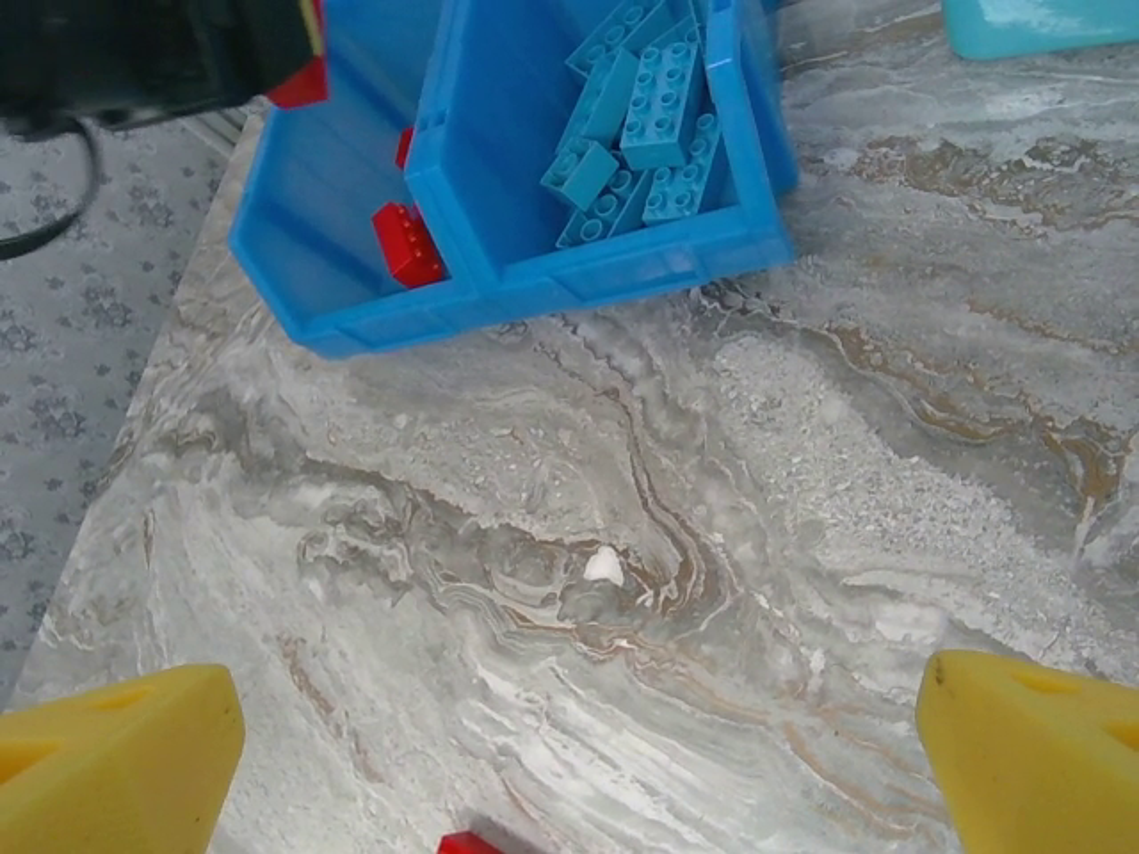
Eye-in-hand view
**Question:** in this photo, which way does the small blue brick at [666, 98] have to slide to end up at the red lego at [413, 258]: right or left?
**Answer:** left

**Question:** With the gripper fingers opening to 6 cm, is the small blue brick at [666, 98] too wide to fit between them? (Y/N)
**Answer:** N

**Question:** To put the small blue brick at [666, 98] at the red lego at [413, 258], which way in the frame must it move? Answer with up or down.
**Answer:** down

